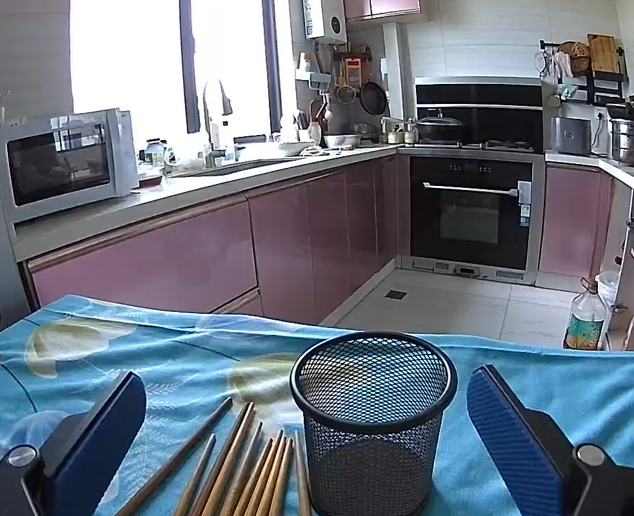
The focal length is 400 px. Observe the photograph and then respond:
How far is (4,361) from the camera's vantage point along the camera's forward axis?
0.368 meters

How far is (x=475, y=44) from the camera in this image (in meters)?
2.326

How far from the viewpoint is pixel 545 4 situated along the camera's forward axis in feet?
6.401

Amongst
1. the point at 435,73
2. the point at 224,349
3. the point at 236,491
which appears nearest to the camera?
the point at 236,491

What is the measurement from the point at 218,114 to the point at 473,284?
5.604ft

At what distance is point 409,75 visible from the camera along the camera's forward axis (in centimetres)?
264.0

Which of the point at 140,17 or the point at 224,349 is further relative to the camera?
the point at 140,17

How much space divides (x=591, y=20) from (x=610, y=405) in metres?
2.818

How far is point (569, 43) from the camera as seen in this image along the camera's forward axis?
1938 mm

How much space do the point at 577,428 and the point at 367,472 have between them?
0.195m

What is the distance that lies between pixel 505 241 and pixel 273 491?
2.266 meters

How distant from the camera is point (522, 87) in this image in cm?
217.2

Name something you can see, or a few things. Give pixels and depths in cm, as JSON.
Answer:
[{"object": "plastic bottle", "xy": [581, 321], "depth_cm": 137.3}, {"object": "oven", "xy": [473, 210], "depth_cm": 221.3}, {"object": "microwave", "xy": [63, 162], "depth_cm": 84.6}, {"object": "blue floral tablecloth", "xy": [593, 416], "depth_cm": 25.3}]

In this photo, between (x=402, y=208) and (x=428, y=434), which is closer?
(x=428, y=434)

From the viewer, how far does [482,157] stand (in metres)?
2.077

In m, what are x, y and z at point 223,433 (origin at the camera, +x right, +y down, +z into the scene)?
(-0.075, 0.141, 0.291)

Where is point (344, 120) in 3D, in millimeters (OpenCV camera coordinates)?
(205, -995, 2751)

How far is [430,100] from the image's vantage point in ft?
8.329
